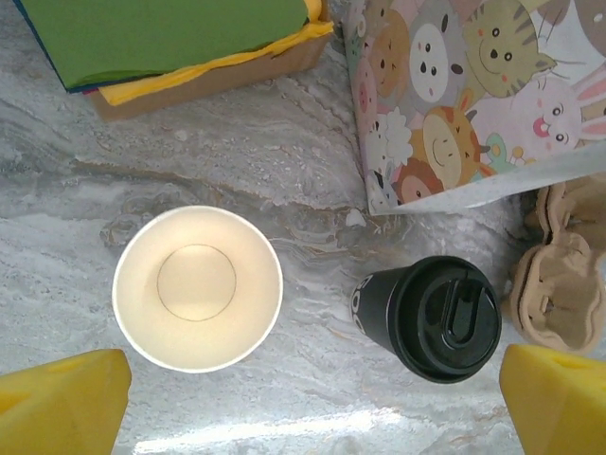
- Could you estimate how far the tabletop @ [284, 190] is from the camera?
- The tabletop @ [284, 190] sits about 351 mm away.
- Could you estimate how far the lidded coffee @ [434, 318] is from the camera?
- The lidded coffee @ [434, 318] sits about 245 mm away.
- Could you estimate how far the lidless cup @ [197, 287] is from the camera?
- The lidless cup @ [197, 287] sits about 297 mm away.
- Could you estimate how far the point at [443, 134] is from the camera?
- The point at [443, 134] sits about 250 mm away.
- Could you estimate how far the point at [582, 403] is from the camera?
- The point at [582, 403] sits about 66 mm away.
